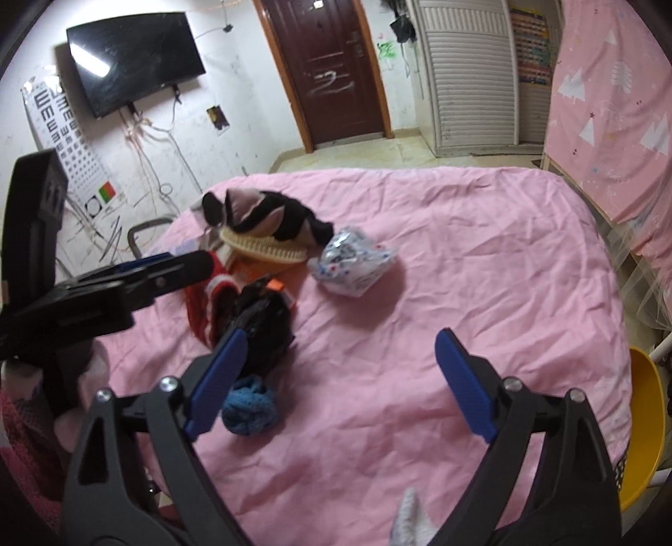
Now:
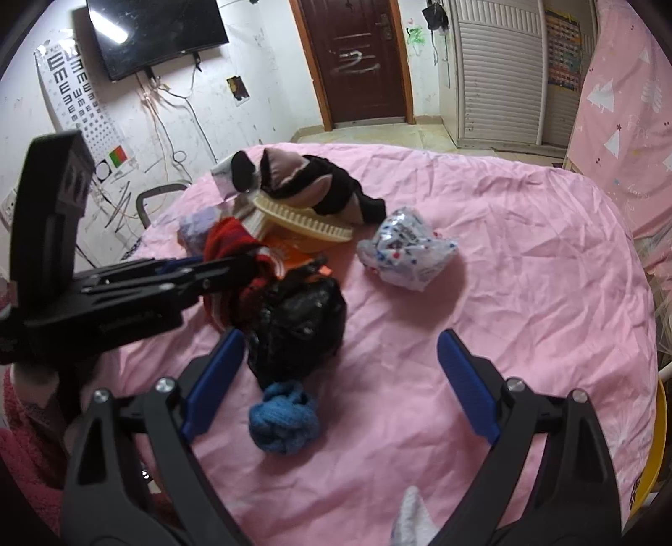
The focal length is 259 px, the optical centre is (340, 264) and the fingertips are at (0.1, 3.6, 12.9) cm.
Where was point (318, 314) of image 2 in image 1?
[261, 320]
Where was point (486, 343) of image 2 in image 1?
[423, 338]
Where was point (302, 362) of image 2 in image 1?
[260, 360]
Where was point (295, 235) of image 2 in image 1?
[257, 261]
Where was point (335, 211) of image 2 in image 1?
[292, 236]
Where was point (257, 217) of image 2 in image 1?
[225, 249]
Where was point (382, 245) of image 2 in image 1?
[326, 261]
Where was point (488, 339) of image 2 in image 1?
[425, 334]
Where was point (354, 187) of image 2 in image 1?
[305, 214]
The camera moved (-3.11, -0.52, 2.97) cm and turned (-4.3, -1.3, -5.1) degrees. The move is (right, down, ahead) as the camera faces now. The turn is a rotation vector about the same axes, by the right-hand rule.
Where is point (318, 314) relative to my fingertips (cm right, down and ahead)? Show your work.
Same point in image 1: (261, 320)
Lens distortion: too large to triangulate
Depth by eye ≈ 10.2 cm
Right of the camera = (x - centre x) · depth / focal length = (318 - 340) · 10.2 / 259 = -0.9 cm
Down from the camera = (y - centre y) · depth / focal length = (314 - 264) · 10.2 / 259 = 2.0 cm
From the fingertips = (right, down, depth) - fingertips = (-0.9, 2.0, 10.2) - (0.1, 3.6, 12.9) = (-1.0, -1.6, -2.7) cm
If I closed now, would that point be between the fingertips? no
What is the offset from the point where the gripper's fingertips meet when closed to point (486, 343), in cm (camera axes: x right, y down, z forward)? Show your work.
Same point in image 1: (423, 338)
Lens distortion: too large to triangulate
Depth by eye ≈ 12.5 cm
Right of the camera ≈ 8.2 cm
Down from the camera ≈ 4.5 cm
From the fingertips = (right, down, depth) - fingertips = (8.2, 4.5, 12.5) - (0.1, 3.6, 12.9) = (8.1, 0.9, -0.4) cm
If I closed now, would that point be between the fingertips? no
